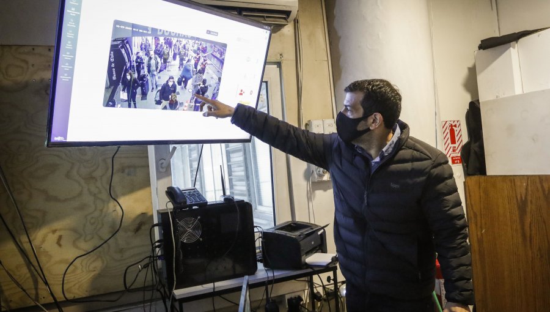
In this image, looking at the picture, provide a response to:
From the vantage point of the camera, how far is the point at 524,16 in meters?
2.61

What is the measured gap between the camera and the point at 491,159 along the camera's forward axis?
238 cm

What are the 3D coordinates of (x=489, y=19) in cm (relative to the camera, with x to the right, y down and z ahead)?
(181, -115, 277)

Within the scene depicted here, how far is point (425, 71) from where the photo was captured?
7.40 feet

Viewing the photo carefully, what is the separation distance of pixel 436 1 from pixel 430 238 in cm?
215

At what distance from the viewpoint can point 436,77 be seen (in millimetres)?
2578

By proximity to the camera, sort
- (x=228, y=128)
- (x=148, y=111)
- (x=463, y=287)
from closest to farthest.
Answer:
(x=463, y=287) → (x=148, y=111) → (x=228, y=128)

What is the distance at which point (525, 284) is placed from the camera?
3.14ft

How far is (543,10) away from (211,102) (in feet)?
8.76

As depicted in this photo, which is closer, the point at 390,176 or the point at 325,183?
the point at 390,176

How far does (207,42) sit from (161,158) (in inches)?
28.4

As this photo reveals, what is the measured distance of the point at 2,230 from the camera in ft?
5.52

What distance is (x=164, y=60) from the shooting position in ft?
4.83

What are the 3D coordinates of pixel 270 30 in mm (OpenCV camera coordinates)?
(-25, -694, 1822)

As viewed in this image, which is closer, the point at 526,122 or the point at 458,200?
the point at 458,200

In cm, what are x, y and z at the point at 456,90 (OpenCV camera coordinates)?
(146, -53, 265)

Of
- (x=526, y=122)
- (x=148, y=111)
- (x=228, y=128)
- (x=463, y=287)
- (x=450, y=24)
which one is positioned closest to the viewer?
(x=463, y=287)

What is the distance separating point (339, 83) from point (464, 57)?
1135mm

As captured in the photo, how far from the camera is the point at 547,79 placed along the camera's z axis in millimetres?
2219

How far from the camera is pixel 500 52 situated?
2.37 metres

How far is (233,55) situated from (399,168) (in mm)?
996

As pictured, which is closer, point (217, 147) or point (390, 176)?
point (390, 176)

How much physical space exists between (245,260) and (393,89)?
1.11m
